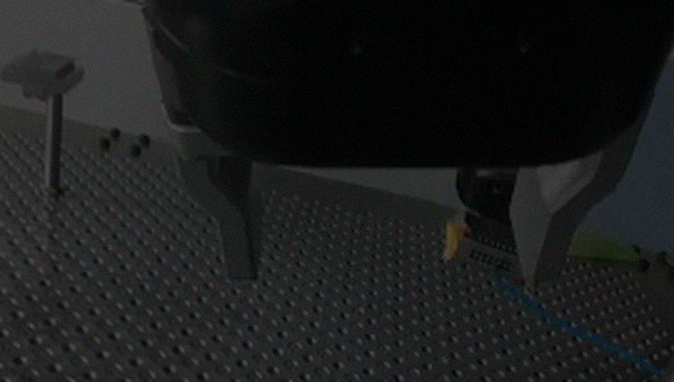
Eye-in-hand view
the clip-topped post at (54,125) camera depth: 59.2 centimetres
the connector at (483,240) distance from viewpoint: 49.4 centimetres
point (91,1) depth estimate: 119.6 centimetres
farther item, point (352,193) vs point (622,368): point (352,193)
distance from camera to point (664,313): 65.2 centimetres
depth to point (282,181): 73.9 centimetres
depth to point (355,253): 63.3 centimetres
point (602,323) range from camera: 61.1 centimetres
